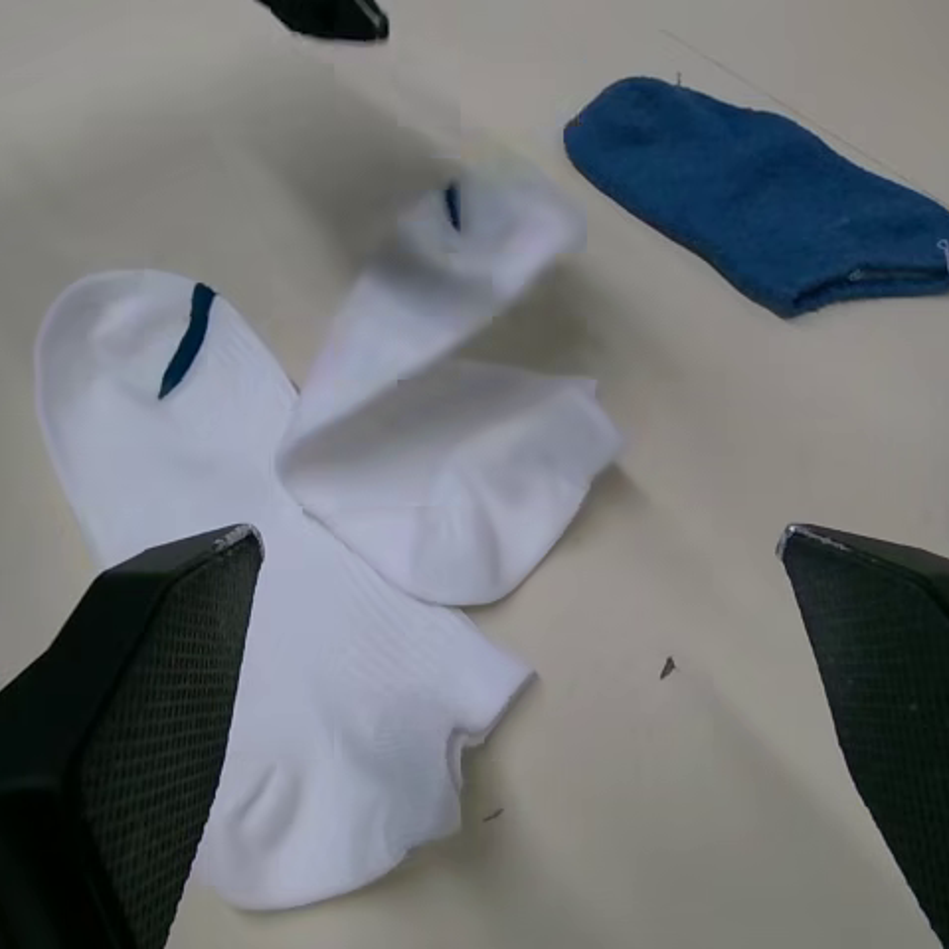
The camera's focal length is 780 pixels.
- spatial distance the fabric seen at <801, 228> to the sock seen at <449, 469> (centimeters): 17
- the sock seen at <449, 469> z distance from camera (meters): 0.25
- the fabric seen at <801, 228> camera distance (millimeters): 297
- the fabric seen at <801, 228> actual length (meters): 0.16
